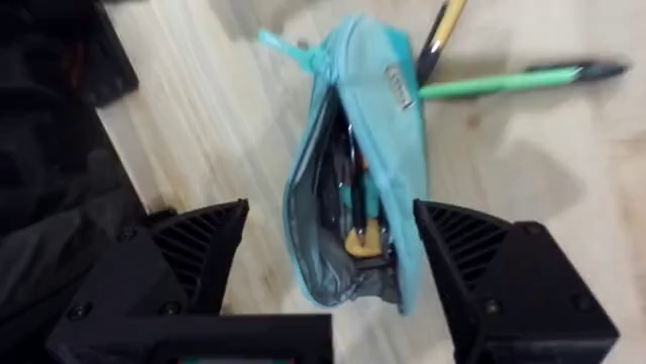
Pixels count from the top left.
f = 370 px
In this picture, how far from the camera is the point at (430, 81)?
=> 30.3 cm
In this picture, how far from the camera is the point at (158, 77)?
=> 37.4 cm
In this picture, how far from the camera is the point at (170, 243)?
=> 14.5 cm
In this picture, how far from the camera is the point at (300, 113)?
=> 34.4 cm
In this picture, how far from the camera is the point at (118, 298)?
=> 11.4 cm
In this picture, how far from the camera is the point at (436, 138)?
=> 31.6 cm
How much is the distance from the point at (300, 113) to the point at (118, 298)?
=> 25.2 cm
